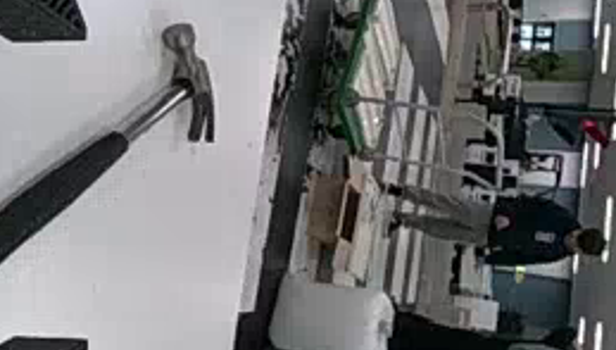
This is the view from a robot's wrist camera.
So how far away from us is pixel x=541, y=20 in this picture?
12.09 m or so.

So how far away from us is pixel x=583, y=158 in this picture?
11.70 m or so.

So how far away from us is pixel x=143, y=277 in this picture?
0.41 m or so.

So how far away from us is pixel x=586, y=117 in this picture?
6.39 m or so.

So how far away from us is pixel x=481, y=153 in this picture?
9.16 m or so.

